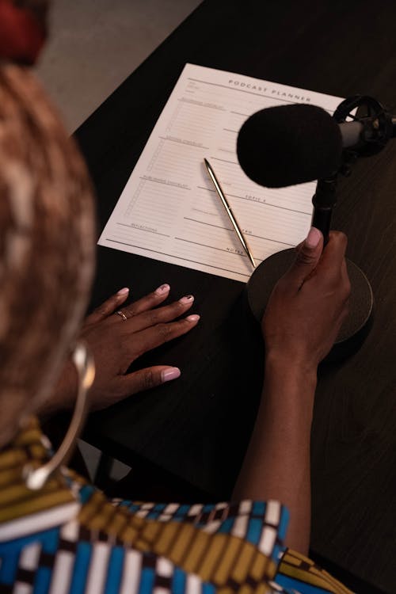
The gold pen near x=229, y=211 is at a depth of 50.7 in.
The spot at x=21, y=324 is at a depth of 26.3 in.
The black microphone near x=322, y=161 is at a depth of 38.0 in.
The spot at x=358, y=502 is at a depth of 41.8 in.
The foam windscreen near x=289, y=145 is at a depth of 37.5 in.
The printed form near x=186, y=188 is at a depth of 52.0 in.
